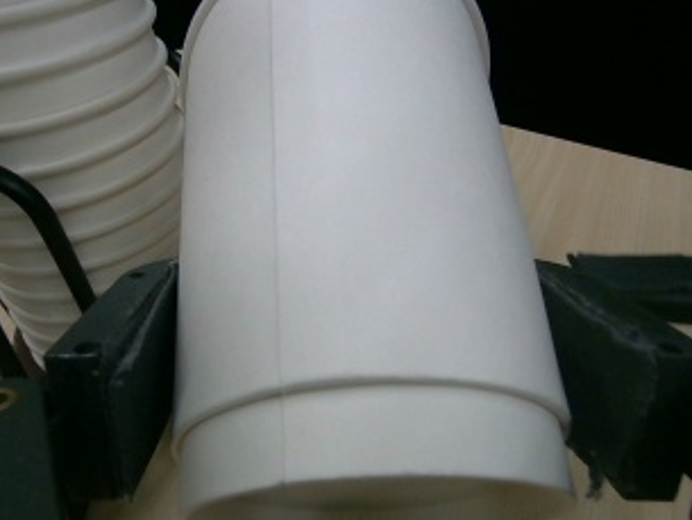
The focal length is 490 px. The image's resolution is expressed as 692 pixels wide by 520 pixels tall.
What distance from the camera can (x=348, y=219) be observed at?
70 millimetres

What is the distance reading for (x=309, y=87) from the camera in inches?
3.13

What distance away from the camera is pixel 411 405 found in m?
0.061

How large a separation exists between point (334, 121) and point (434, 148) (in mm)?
16

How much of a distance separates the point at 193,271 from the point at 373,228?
0.031m

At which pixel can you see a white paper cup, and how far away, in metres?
(364,235), 0.070 metres

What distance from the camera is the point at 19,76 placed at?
0.385 ft

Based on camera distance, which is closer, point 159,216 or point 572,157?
point 159,216

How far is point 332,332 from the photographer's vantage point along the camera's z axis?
64 millimetres

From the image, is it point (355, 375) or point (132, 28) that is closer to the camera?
point (355, 375)

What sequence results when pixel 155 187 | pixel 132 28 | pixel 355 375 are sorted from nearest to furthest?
pixel 355 375, pixel 132 28, pixel 155 187

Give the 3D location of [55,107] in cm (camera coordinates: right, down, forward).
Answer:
(-7.9, -4.1, 12.7)

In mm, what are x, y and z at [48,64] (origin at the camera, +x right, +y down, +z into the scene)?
(-76, -50, 120)

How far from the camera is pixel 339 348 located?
2.47 inches

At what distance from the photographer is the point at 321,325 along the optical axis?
6.4 cm

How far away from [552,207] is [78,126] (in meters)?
0.289

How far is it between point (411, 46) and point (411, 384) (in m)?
0.057

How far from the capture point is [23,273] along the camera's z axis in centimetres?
15.7
